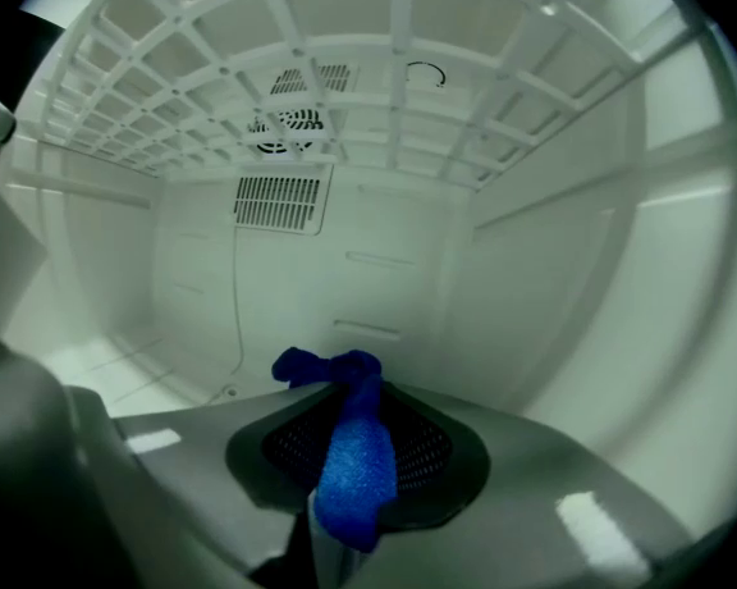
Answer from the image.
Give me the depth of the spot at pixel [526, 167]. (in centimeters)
7.2cm
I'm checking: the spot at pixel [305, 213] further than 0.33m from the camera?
no
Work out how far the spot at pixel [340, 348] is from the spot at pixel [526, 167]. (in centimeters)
18.3cm
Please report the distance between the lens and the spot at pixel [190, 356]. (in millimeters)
159mm
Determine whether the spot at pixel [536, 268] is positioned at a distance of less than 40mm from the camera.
no
